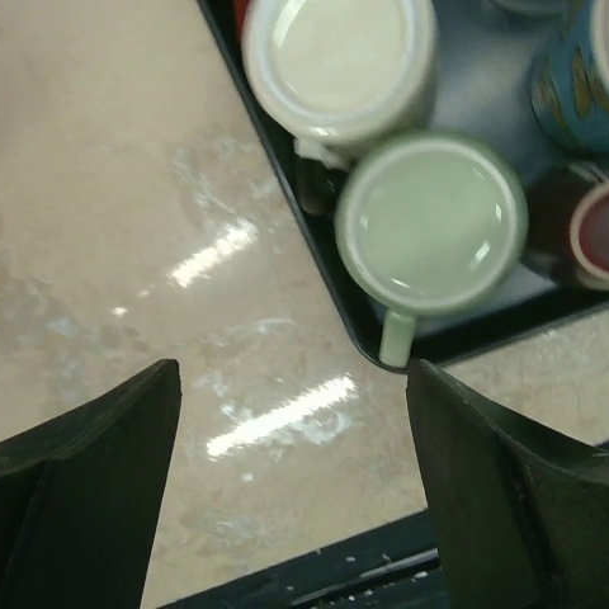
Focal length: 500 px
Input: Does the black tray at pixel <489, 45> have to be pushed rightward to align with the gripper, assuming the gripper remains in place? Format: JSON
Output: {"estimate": false}
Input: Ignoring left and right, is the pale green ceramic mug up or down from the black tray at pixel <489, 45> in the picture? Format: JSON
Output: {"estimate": "down"}
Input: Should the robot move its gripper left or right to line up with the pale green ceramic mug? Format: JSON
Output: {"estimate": "right"}
